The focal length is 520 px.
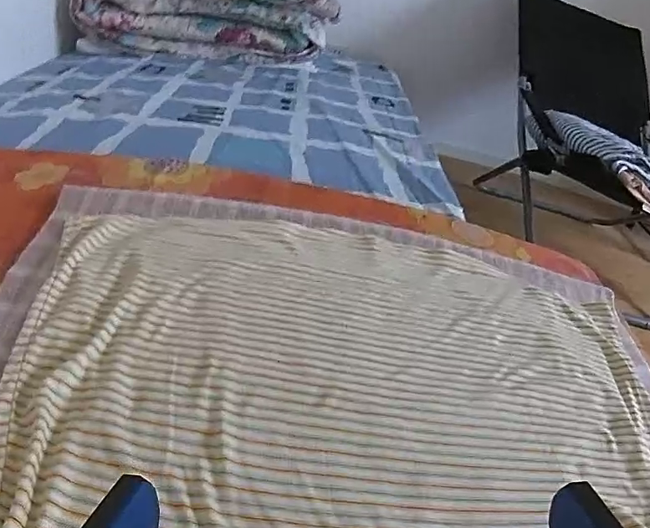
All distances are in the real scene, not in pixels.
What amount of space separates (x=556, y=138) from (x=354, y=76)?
0.61 metres

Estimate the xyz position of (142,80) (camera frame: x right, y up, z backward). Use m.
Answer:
(-0.407, 0.422, -1.064)

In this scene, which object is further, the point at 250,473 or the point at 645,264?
the point at 645,264

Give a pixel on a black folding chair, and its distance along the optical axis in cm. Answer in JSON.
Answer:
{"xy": [591, 99], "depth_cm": 146.3}

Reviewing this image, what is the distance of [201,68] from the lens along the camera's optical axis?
1223 millimetres

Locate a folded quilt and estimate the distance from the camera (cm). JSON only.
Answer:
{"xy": [206, 2], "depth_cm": 125.2}

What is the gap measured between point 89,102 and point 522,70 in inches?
48.04

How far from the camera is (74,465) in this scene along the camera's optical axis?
0.850 feet

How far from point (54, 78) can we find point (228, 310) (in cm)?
97.2

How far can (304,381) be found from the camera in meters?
0.36

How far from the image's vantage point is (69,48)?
129.2cm

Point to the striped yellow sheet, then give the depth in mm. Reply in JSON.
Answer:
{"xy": [331, 467], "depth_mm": 302}

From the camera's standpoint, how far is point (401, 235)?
1.841ft

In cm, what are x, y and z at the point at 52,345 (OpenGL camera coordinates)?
(-19.6, -5.2, -33.1)

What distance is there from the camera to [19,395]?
0.943 feet

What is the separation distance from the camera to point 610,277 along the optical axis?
56.36 inches

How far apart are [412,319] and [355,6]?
155.2 cm

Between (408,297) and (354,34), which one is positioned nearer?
(408,297)

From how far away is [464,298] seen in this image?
1.622ft
